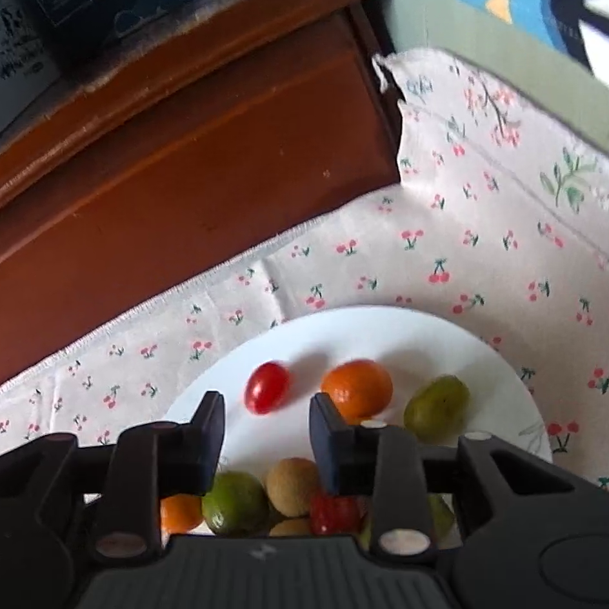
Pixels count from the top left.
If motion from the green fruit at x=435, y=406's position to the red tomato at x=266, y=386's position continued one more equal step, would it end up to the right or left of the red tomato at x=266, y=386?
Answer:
left
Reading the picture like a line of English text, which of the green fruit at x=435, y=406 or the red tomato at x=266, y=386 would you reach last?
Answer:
the green fruit
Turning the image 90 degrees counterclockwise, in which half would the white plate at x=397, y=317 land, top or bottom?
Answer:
top
